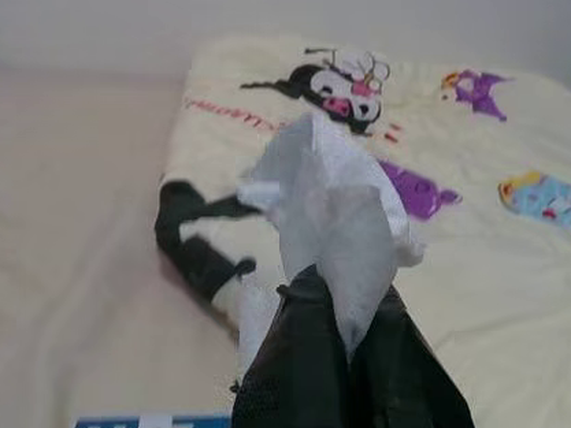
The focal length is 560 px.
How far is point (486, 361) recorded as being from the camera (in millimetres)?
347

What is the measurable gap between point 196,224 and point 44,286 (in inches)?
5.88

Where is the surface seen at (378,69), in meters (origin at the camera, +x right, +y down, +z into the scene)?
(0.148, -0.231, 0.886)

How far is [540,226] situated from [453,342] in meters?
0.275

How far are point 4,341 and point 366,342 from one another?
1.410ft

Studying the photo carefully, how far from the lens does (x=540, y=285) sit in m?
0.415

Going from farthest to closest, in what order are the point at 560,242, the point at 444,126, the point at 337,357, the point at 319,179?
the point at 444,126, the point at 560,242, the point at 319,179, the point at 337,357

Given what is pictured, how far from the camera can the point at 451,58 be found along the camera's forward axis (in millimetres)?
947

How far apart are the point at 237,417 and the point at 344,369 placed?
0.048 feet

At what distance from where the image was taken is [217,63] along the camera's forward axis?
876 millimetres

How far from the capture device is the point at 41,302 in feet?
1.527

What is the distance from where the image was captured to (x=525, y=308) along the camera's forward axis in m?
0.390

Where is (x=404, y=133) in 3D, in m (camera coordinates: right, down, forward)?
(0.168, -0.113, 0.783)

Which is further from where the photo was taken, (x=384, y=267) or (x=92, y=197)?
(x=92, y=197)

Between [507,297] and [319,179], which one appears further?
[507,297]

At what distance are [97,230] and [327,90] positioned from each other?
1.407 feet

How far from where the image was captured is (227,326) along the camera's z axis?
0.459 metres

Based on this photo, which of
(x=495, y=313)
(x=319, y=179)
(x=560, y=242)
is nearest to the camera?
(x=319, y=179)

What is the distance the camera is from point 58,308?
461mm

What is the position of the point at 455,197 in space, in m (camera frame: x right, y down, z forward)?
(0.184, -0.018, 0.603)

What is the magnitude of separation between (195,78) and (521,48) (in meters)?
0.554

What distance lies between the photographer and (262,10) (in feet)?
2.961

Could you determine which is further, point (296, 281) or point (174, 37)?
point (174, 37)
